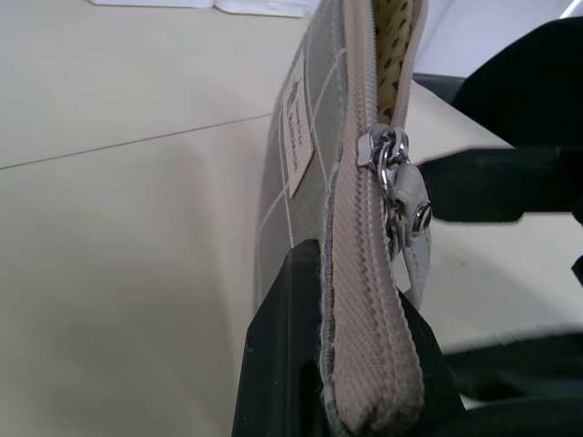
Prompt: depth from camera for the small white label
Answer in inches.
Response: 5.1 inches

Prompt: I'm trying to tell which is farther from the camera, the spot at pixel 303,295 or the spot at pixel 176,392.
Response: The spot at pixel 176,392

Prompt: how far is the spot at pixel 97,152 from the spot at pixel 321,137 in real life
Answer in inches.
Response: 7.1 inches

